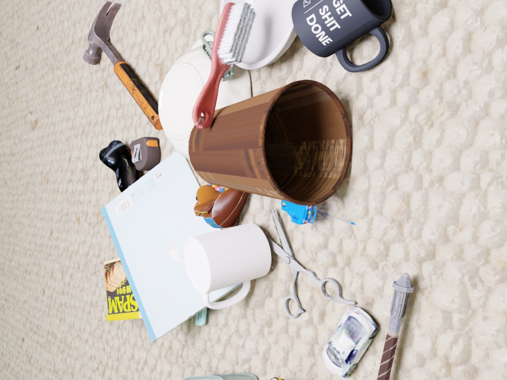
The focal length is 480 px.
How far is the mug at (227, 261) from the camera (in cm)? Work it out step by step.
Opposite edges: (188, 275), (271, 253)
True size across the view ≈ 11.5 cm
Size in the image = sqrt((271 - 188)^2 + (275 - 253)^2) = 86 px
Depth = focal length * true size / size in the image = 480 * 11.5 / 86 = 64.2 cm
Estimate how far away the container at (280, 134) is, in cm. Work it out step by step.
Opposite edges: (188, 141), (352, 141)
True size across the view ≈ 19.5 cm
Size in the image = 352 - 188 = 164 px
Depth = focal length * true size / size in the image = 480 * 19.5 / 164 = 57.1 cm
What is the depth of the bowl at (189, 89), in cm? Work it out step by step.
Opposite edges: (172, 147), (248, 71)
True size across the view ≈ 15.9 cm
Size in the image = sqrt((248 - 172)^2 + (147 - 71)^2) = 107 px
Depth = focal length * true size / size in the image = 480 * 15.9 / 107 = 71.3 cm
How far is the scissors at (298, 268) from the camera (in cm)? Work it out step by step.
Opposite edges: (270, 208), (355, 304)
True size across the view ≈ 15.9 cm
Size in the image = sqrt((355 - 270)^2 + (304 - 208)^2) = 128 px
Depth = focal length * true size / size in the image = 480 * 15.9 / 128 = 59.6 cm
